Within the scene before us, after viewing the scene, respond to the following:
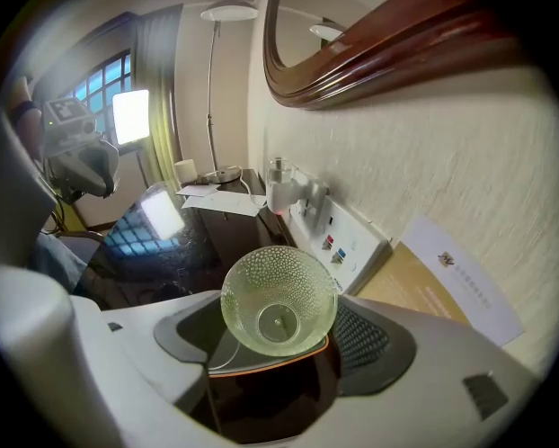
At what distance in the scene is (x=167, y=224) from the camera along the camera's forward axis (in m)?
0.311

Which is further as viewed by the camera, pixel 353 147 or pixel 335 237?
pixel 335 237

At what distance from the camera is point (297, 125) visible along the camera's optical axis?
20.8 cm

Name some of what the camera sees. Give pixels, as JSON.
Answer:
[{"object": "glass cup", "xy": [279, 302]}]

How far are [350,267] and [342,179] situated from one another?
0.306 feet

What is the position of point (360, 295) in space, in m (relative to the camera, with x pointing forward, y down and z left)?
(0.118, 0.074, -0.085)

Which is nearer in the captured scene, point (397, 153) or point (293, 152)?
point (397, 153)

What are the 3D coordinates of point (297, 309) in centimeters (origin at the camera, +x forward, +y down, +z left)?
(10.0, 7.0, -1.5)

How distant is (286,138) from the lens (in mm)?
268

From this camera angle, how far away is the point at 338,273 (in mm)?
148

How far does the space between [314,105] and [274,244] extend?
0.247 meters

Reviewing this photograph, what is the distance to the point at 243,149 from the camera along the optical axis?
1.132 meters

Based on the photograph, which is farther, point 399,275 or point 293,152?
point 293,152

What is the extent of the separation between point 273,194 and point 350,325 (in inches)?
6.48

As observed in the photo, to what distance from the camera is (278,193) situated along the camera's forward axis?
0.603 feet

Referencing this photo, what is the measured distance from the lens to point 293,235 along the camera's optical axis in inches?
11.44

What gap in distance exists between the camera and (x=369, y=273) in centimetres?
10.8

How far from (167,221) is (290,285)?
15.55 inches
